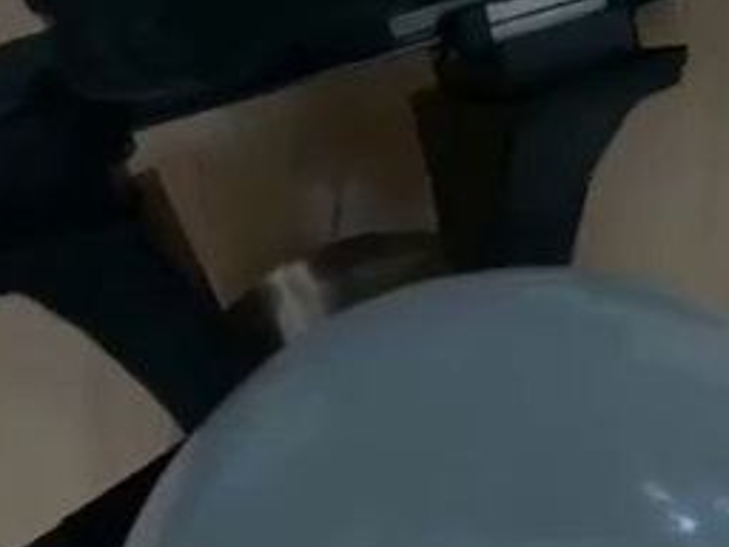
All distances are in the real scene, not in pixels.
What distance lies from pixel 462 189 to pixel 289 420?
0.093 meters

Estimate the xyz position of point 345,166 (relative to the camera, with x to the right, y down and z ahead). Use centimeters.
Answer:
(-0.4, -2.4, 20.7)

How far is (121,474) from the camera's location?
0.678 ft

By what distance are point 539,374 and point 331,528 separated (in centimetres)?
1.6

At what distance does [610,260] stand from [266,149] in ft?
0.262

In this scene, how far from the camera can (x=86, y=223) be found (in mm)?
131

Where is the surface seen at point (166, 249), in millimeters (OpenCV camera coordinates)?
(-29, -4, 139)

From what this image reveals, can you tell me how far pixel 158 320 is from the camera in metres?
0.141

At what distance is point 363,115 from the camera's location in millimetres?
207

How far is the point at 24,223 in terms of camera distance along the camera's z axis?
0.423ft

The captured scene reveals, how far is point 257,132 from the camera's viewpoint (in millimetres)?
208

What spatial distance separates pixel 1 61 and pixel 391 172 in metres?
0.096

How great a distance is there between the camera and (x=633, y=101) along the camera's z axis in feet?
0.459

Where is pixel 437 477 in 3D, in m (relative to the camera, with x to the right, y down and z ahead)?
(0.004, 0.012, 0.057)

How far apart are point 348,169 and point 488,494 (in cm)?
15.6

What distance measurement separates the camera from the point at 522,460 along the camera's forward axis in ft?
0.183

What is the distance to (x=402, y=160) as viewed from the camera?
0.676 feet

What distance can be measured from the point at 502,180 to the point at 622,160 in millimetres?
71
